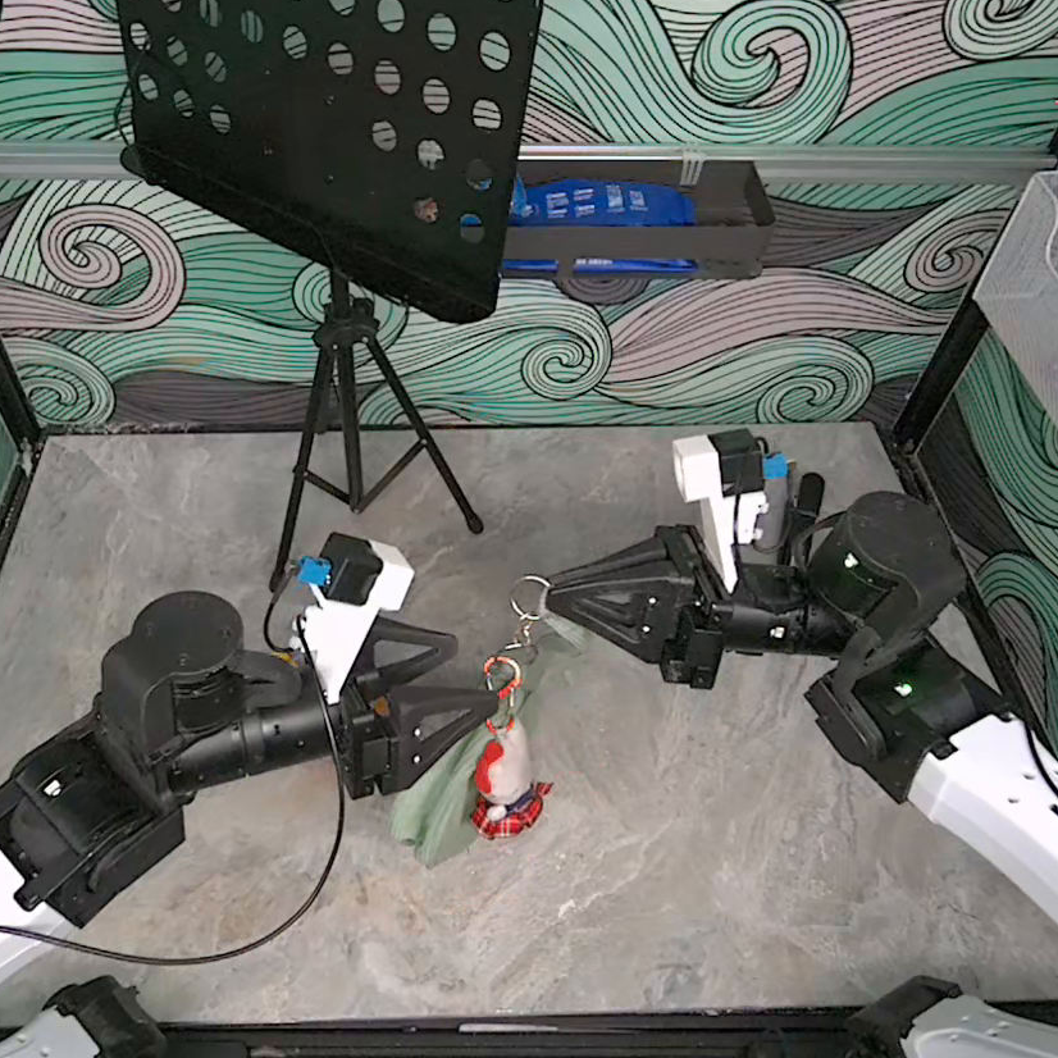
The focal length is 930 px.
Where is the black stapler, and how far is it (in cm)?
(805, 507), 110.3 cm
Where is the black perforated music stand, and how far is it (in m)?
(347, 72), 0.682 m
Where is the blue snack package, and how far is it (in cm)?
(561, 201), 93.8 cm
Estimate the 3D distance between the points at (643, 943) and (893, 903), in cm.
23.3
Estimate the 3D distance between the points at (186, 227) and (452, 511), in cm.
44.7
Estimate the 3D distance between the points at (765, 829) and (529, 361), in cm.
61.9
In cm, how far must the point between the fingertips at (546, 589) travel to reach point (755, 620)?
12.7
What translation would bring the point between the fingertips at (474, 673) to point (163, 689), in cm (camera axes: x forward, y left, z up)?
-14.4, 16.1, 1.8
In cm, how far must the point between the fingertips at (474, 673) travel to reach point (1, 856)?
28.7
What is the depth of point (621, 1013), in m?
0.811
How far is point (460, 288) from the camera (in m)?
0.741
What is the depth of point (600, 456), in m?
1.216
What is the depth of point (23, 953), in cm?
46.0
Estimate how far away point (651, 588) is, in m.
0.569
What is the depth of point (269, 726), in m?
0.530
